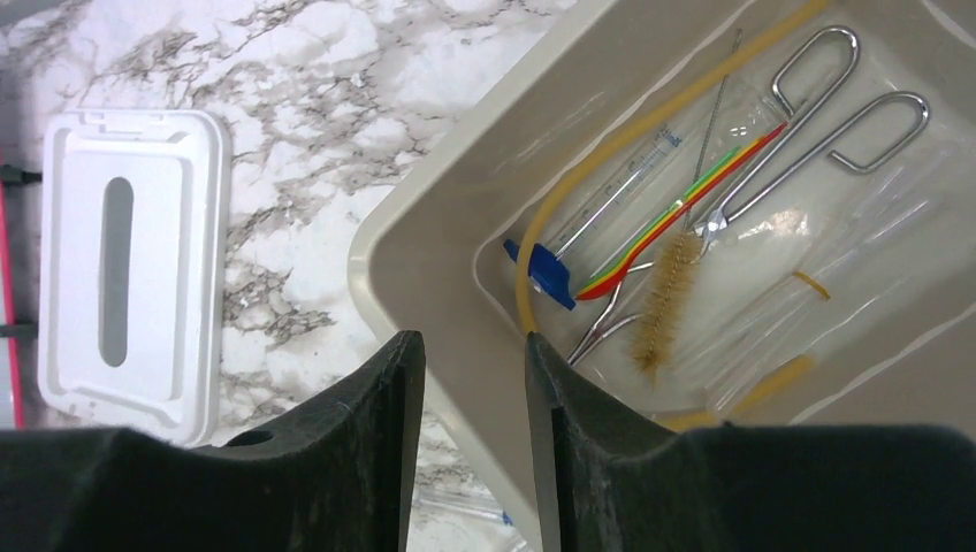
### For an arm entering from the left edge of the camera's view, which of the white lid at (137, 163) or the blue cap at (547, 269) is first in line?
The white lid.

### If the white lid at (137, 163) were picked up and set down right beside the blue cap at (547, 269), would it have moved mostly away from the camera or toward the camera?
Toward the camera.

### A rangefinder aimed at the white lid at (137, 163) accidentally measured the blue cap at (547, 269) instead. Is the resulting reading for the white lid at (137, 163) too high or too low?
Too low.

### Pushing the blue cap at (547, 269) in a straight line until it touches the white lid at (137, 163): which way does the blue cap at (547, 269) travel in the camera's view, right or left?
Left.

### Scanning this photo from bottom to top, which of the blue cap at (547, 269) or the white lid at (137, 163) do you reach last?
The white lid.

